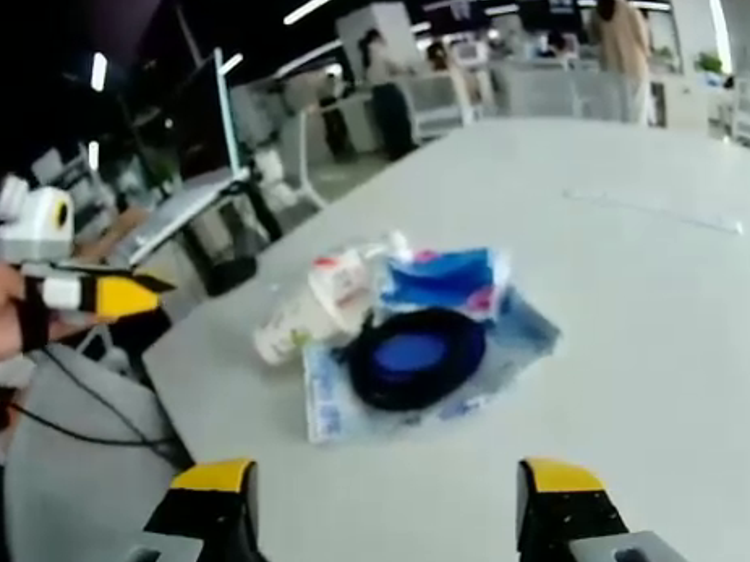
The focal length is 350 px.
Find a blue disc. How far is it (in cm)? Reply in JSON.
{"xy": [412, 352], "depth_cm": 29.0}
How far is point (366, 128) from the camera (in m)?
3.567
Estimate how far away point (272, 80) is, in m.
3.826
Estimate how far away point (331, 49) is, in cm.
340.1
